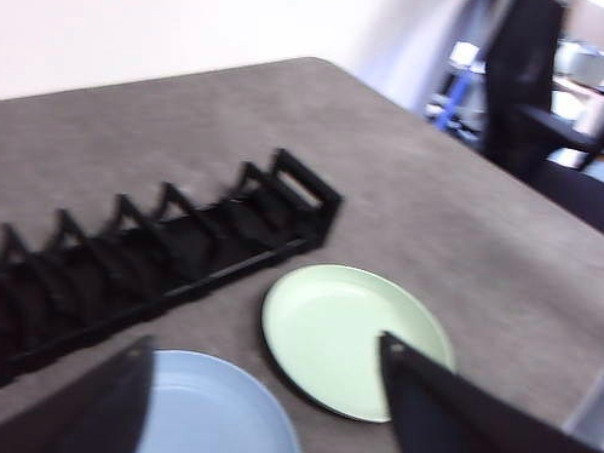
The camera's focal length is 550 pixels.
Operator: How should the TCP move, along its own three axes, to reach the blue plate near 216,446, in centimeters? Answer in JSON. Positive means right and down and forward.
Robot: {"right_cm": -4.2, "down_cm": 24.9, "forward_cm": 25.4}
